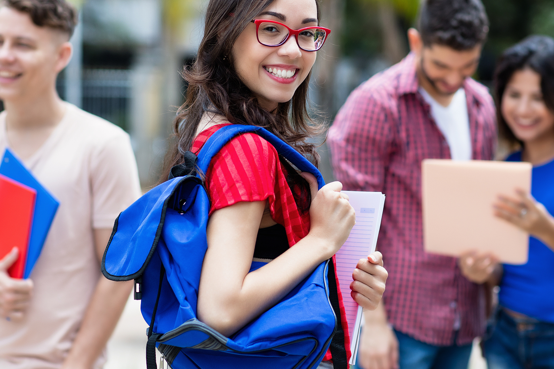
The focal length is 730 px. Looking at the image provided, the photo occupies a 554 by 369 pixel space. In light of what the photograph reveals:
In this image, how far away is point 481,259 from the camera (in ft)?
8.40

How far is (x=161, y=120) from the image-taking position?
16.9 m

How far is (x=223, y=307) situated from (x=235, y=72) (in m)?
0.54

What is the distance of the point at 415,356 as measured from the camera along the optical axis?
8.78ft

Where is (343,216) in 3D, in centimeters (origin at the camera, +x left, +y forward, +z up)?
(-14, 155, -7)

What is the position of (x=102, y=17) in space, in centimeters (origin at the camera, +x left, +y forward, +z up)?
(528, 2195, 505)

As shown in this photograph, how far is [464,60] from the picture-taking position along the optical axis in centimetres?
264

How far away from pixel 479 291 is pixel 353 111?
87cm

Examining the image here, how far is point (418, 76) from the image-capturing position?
2796 mm

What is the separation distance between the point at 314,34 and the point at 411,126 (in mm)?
1210

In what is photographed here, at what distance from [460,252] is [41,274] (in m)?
1.41

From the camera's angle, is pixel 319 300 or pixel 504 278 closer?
pixel 319 300

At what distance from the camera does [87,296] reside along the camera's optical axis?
2323 millimetres

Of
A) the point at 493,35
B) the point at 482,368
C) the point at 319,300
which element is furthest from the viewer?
the point at 493,35

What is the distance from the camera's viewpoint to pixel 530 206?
8.00ft

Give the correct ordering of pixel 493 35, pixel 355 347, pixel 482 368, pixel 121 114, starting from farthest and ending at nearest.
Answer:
pixel 493 35, pixel 121 114, pixel 482 368, pixel 355 347

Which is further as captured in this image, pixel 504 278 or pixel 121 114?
pixel 121 114

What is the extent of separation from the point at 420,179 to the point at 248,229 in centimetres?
145

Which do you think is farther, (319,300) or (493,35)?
(493,35)

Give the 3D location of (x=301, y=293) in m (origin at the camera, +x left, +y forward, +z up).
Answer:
(-0.05, 1.44, -0.22)

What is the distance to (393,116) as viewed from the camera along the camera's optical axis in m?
2.72

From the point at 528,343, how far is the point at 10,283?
1768mm

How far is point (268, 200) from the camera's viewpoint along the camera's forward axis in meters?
1.49
